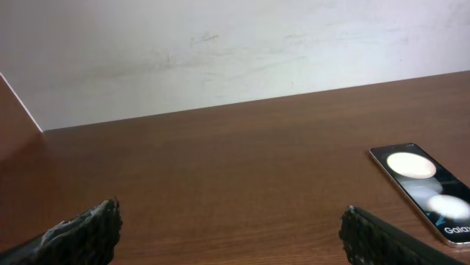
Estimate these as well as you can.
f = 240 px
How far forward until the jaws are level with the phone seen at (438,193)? 153 millimeters
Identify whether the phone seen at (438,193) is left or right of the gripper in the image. right
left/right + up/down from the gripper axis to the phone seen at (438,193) 244 millimeters to the right and 119 millimeters down
